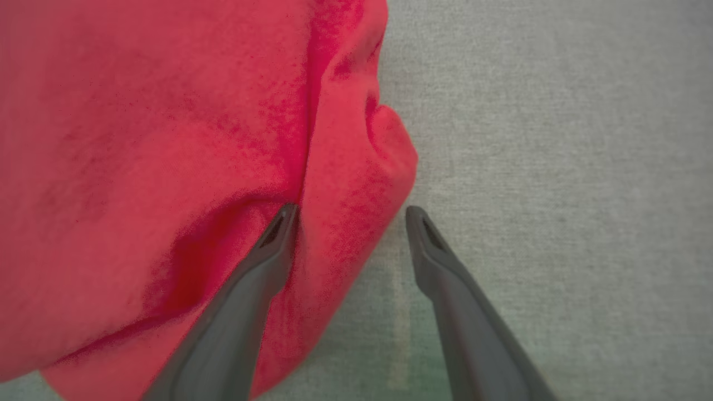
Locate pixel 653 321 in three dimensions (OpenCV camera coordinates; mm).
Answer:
(116, 48, 98)

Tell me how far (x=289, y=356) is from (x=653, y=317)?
0.141 metres

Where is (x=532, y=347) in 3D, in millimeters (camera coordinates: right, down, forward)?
(67, 57, 100)

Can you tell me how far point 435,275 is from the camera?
78 mm

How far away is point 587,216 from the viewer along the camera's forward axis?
112mm

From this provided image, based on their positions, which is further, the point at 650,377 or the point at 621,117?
the point at 621,117

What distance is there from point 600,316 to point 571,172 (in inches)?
2.36

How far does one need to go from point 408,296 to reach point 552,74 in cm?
13.5

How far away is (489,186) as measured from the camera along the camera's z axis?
0.120 metres

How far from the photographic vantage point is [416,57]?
0.150m

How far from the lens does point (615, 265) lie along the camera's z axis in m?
0.105

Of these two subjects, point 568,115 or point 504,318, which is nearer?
point 504,318

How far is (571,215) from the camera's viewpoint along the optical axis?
11.3 cm

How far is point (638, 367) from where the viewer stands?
0.309 ft

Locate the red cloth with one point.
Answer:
[138,138]

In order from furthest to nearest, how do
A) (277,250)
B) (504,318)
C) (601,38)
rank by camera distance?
(601,38)
(504,318)
(277,250)

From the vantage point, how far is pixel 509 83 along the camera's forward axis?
138 millimetres
